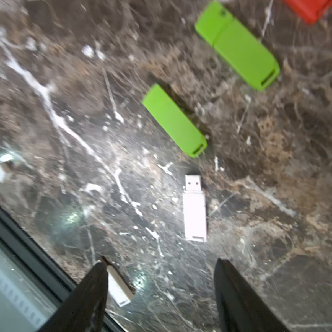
Right now, the green drive @ (174, 120) is 0.093 m from the gripper tips.
